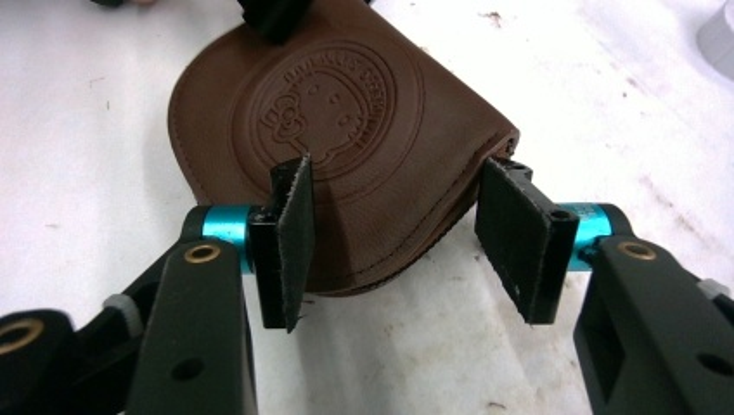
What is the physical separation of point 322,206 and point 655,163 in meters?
0.139

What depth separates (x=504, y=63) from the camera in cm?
18.0

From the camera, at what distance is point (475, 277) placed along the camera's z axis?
0.127 m

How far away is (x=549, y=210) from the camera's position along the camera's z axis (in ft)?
0.243

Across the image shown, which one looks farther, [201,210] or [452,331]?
[452,331]

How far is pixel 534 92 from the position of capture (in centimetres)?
17.1

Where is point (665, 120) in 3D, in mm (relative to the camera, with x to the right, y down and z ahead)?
(131, -38, 163)

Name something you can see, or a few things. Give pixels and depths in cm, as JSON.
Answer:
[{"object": "pouch", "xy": [338, 111], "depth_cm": 10.9}]

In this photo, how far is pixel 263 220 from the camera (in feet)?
0.238

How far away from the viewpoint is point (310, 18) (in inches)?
5.15

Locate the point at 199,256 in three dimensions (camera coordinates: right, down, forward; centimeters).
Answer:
(-3.2, 0.9, 7.1)

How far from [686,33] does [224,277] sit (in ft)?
0.823

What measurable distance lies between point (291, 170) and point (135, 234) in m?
0.080

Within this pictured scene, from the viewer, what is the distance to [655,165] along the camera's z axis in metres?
0.151

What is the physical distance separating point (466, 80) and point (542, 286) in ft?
0.406

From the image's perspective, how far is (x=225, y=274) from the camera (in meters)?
0.065

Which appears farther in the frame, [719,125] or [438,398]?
[719,125]

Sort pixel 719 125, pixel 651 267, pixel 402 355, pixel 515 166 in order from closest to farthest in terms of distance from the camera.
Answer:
pixel 651 267, pixel 515 166, pixel 402 355, pixel 719 125
